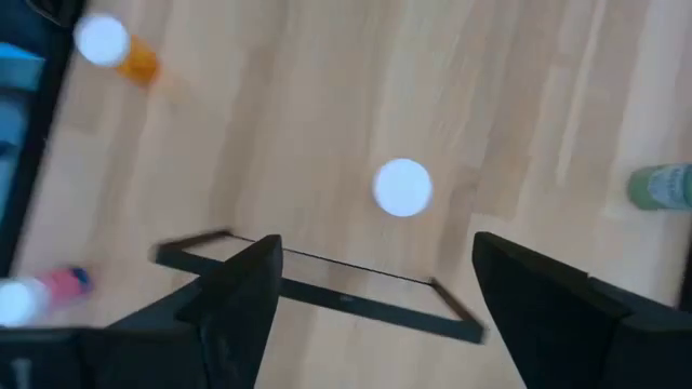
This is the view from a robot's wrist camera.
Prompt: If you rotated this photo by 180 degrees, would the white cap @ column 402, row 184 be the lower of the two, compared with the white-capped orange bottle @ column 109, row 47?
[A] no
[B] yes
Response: A

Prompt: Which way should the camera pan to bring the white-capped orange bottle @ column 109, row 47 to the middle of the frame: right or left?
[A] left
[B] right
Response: A

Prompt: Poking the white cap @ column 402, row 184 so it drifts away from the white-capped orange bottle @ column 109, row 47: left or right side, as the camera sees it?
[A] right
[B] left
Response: B

